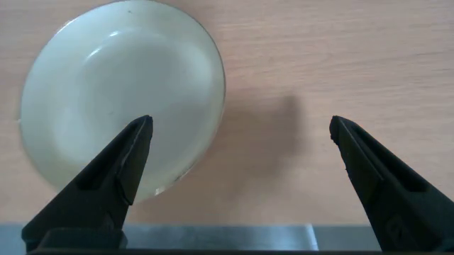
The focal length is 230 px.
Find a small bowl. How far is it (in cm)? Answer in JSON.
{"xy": [120, 99], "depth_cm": 18.5}
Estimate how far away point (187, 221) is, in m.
0.159
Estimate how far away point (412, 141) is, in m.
0.164
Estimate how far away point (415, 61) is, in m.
0.180
